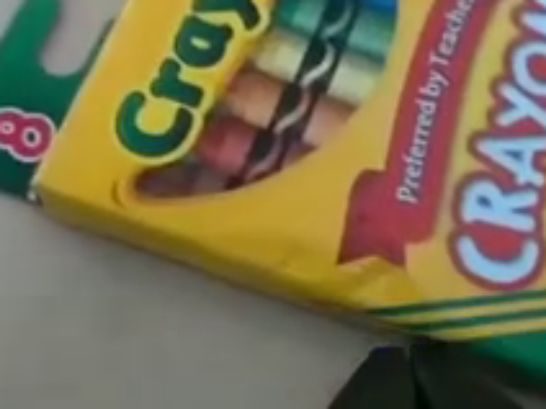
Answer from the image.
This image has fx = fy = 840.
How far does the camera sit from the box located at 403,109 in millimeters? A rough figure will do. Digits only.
109
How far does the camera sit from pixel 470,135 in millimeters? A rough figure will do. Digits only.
108
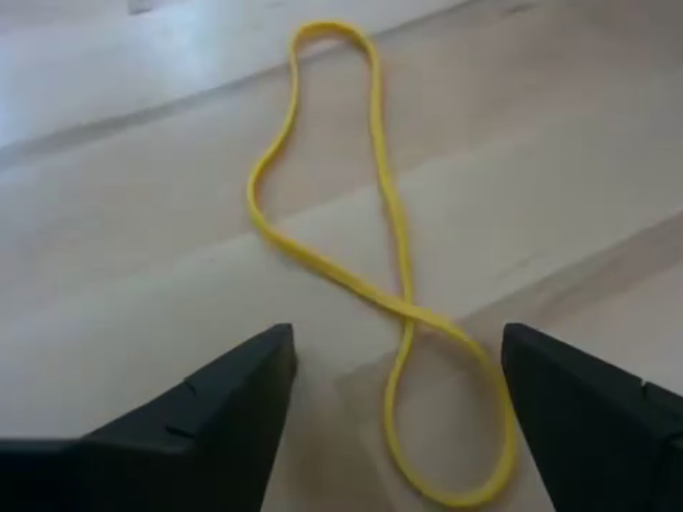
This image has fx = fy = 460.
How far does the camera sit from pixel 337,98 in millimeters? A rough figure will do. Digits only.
141
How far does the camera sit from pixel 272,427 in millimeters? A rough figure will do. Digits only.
90
